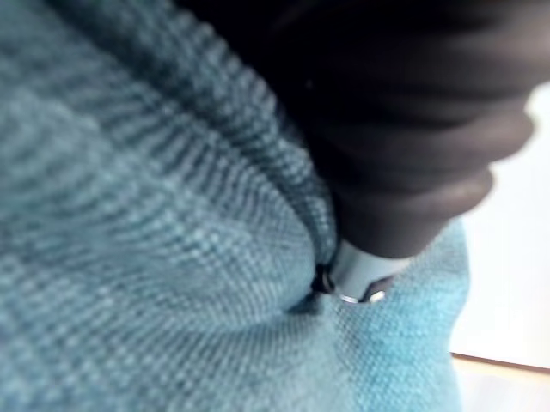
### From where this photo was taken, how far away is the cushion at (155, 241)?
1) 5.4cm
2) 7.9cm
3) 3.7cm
1)

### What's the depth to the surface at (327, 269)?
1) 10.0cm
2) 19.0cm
1)

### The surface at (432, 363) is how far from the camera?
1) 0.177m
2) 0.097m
2)

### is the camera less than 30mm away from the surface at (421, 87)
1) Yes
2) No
2)

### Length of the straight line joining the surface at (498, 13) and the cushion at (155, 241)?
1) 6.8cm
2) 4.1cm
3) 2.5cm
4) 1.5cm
1)

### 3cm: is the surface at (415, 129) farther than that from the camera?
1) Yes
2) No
1)

